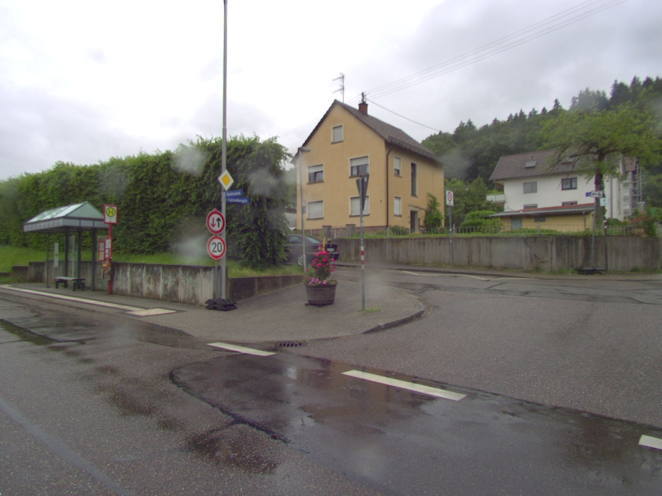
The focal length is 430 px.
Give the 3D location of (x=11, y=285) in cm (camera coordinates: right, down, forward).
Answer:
(-1519, 175, 1970)

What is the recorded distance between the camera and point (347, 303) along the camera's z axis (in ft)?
35.2

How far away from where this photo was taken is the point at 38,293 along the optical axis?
15549 mm

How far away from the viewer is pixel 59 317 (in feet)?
35.3

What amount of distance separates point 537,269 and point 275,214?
10.1 metres

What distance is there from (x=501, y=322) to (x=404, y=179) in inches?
960

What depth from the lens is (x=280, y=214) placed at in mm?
13583

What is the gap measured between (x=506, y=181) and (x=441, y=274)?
151 ft

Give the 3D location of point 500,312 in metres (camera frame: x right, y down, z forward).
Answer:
(3.46, 1.29, 9.20)

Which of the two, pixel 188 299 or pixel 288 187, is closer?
pixel 188 299

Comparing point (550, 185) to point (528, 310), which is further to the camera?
point (550, 185)

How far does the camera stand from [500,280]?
578 inches

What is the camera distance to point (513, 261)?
17.2 metres

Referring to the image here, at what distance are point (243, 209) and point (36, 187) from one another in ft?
53.6

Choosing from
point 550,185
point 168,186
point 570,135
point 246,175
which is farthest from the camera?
point 550,185

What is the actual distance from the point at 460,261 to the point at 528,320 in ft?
32.7

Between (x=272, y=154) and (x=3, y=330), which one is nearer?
(x=3, y=330)

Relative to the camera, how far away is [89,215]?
14601 mm

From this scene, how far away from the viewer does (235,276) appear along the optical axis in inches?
463

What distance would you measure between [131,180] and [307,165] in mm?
18296

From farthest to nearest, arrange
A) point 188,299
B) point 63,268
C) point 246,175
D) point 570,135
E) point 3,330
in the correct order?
point 570,135
point 63,268
point 246,175
point 188,299
point 3,330

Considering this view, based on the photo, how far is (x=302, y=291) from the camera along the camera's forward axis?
12410mm

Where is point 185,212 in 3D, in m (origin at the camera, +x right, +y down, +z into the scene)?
(-5.16, -1.22, 15.10)
